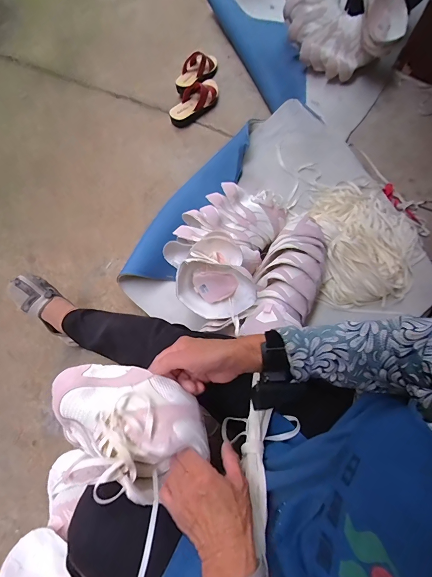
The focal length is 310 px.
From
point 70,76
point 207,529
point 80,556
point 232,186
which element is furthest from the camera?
point 70,76

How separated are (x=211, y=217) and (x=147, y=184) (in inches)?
13.50

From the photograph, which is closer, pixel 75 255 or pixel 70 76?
pixel 75 255

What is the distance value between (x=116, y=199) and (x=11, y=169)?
1.277ft

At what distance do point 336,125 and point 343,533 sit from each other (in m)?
1.217

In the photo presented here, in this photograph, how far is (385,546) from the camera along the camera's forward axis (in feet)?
0.836

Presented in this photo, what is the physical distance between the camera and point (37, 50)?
126.1cm

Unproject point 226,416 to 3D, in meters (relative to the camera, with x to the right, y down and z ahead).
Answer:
(0.017, 0.204, 0.492)

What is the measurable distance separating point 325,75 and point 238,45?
0.370 m

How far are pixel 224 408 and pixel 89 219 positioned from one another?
746mm

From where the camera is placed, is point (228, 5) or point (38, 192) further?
point (228, 5)

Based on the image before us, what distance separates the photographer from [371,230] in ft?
2.985

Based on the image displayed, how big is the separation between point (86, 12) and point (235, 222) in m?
1.307

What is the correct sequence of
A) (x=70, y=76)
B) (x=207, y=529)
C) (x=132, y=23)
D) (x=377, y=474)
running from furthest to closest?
(x=132, y=23) → (x=70, y=76) → (x=207, y=529) → (x=377, y=474)

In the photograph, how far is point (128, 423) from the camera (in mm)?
361

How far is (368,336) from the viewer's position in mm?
357

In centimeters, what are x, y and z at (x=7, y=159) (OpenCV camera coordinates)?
(-70.5, -43.6, 104.4)

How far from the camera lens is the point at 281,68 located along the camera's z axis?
48.06 inches

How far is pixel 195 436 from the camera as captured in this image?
1.227ft

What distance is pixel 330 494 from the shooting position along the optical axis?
32.9 cm

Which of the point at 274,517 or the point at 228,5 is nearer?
the point at 274,517

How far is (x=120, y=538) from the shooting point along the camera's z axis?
35.8 centimetres

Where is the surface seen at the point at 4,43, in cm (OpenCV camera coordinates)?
(-88.6, -102.5, 129.0)
